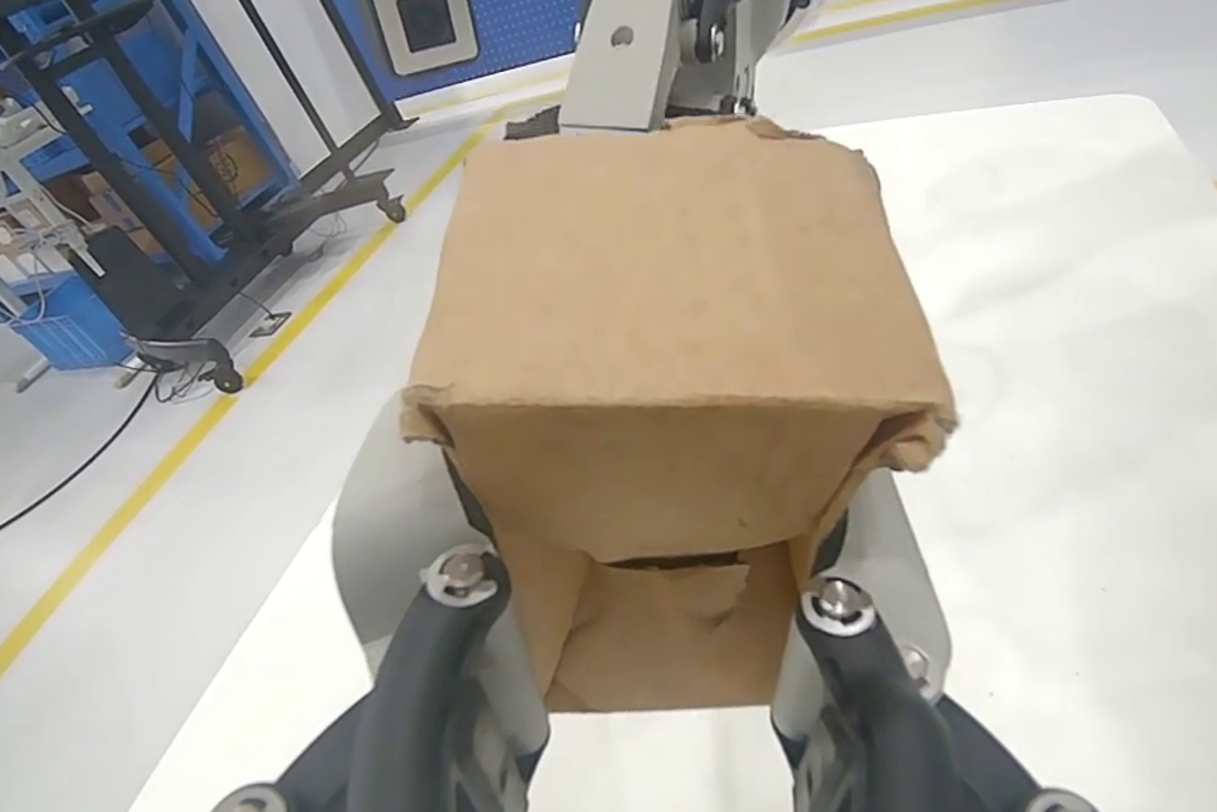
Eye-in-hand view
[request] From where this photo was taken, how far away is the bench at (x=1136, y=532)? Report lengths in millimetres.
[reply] The camera sees the bench at (x=1136, y=532) at a depth of 307 mm.
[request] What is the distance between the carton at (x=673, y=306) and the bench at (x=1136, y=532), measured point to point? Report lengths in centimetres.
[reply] A straight line from the carton at (x=673, y=306) to the bench at (x=1136, y=532) would be 31.9 cm long.
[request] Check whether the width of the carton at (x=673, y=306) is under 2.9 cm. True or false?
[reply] False
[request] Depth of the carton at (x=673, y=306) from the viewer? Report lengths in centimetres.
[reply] The carton at (x=673, y=306) lies at roughly 8.4 cm from the camera.
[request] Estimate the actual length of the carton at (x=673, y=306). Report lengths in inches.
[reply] The true length of the carton at (x=673, y=306), not its pixel size, is 4.0 in.
